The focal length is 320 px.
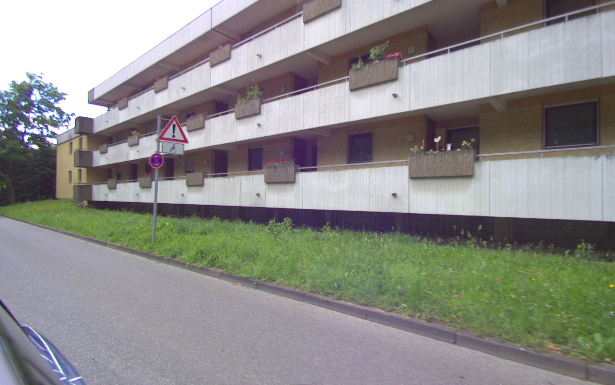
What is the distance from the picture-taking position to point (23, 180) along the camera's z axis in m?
36.4

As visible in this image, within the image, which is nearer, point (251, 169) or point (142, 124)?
point (251, 169)

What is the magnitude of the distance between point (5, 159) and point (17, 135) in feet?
12.3

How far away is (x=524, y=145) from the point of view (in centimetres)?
816

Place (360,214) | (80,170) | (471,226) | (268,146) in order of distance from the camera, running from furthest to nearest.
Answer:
(80,170) > (268,146) > (360,214) > (471,226)

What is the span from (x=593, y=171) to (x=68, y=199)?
36.4 meters

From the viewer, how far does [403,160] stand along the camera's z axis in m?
10.3

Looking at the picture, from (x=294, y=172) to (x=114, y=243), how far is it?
5.99 m

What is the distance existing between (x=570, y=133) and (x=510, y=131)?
4.05 feet

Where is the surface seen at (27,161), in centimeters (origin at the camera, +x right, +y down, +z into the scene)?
(-3186, -333, 3700)

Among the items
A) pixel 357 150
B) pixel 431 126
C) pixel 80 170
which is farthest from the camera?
pixel 80 170

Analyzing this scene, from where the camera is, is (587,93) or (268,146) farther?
(268,146)

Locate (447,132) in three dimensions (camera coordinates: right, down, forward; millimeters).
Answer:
(4843, -1923, 10664)

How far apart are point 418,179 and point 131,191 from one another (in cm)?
1918

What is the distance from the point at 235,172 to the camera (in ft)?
53.0

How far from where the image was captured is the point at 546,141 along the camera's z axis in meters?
7.92

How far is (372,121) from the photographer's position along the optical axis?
11046mm

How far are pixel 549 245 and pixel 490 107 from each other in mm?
3726

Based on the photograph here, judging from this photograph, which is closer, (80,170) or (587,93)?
(587,93)

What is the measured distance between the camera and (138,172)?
24.1m

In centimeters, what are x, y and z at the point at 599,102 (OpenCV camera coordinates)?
(678, -197, 731)

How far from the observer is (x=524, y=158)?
8.17 m

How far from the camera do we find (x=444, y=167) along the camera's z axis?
796 centimetres
